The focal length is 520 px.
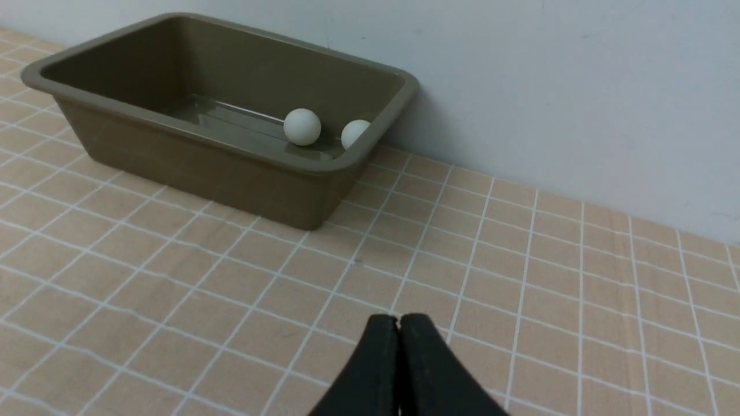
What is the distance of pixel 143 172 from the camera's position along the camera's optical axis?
1.595 feet

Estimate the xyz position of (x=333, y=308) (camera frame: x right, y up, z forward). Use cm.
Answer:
(-3.6, -6.9, 39.8)

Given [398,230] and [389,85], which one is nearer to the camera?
[398,230]

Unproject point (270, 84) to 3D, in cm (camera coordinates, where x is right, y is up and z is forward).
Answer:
(-12.5, 15.0, 59.3)

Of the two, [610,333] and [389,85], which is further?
[389,85]

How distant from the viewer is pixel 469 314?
16.22 inches

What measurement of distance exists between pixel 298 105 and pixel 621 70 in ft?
1.093

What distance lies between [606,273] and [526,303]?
0.324ft

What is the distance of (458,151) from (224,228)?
0.271 m

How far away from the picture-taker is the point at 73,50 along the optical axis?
1.601ft

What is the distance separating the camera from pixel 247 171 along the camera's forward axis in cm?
42.5

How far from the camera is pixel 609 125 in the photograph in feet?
1.679

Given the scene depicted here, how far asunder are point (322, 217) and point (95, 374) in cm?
20.6

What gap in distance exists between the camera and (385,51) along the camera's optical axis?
550mm

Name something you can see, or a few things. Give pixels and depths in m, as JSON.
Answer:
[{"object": "box", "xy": [230, 151], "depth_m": 0.401}]

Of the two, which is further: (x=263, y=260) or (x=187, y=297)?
(x=263, y=260)

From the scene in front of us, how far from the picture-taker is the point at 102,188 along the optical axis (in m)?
0.475

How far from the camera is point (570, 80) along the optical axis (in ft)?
1.640
